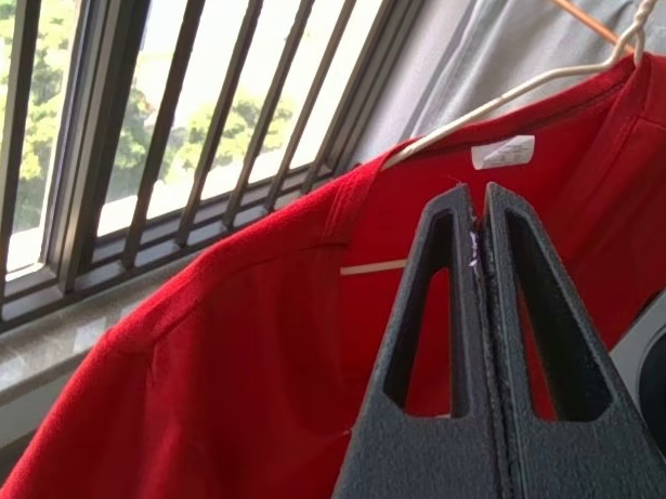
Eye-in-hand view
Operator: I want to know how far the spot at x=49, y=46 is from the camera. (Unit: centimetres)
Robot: 98.7 cm
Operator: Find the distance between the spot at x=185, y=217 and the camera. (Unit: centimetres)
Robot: 142.2 cm
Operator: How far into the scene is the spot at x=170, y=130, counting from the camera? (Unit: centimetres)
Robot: 121.7 cm
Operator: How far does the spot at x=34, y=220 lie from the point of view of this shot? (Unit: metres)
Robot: 1.225 m
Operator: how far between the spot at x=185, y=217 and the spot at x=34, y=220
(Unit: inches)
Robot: 11.2 in
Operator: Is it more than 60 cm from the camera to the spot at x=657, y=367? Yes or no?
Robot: yes
